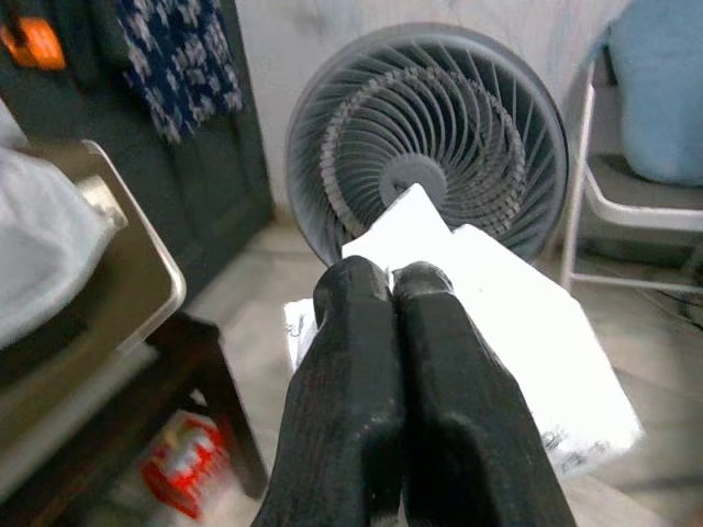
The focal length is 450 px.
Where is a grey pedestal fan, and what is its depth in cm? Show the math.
Position in the image: (428, 104)
Edges: (287, 146), (565, 139)
Span in pixels = √((565 − 287)² + (146 − 139)²) = 278 px
Actual span ≈ 24.2 cm
Distance = focal length × actual span / span in pixels = 450 × 24.2 / 278 = 39.2 cm
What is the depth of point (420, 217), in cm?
13.0
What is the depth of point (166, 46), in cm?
101.7
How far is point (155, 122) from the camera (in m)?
1.03
